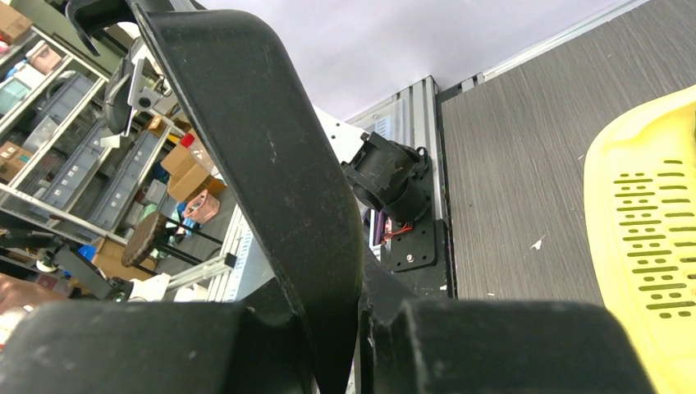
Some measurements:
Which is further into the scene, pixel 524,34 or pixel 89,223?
Pixel 89,223
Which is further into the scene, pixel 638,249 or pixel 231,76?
Pixel 638,249
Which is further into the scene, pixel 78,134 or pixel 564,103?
Pixel 78,134
